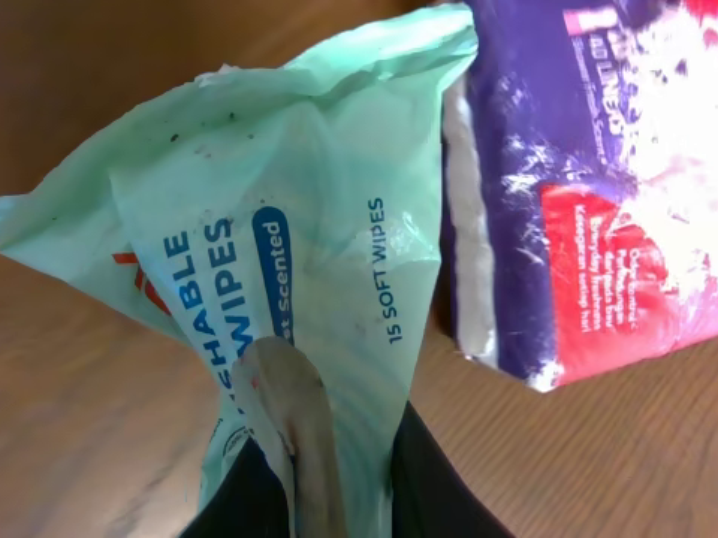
### Is it pixel (x=377, y=384) or pixel (x=603, y=75) that's closer to the camera?
pixel (x=377, y=384)

### How distant is pixel (x=48, y=336) from pixel (x=661, y=163)? (in centimetres) Number only.
20.4

### Distance between pixel (x=603, y=75) and pixel (x=640, y=202) please
(in centimetres) Number only.
4.1

### Compute the depth of pixel (x=20, y=166) in camera coordinates. (in centimetres) Number only.
14.6

### Find the distance between pixel (x=377, y=384) and pixel (x=20, y=166). (in centimetres) Number only.
14.0

### Compute the depth of pixel (x=661, y=163) in camera coordinates. (in centimetres) Number only.
16.0

### Depth reading at pixel (x=649, y=260)? (in centimetres) Number only.
16.2

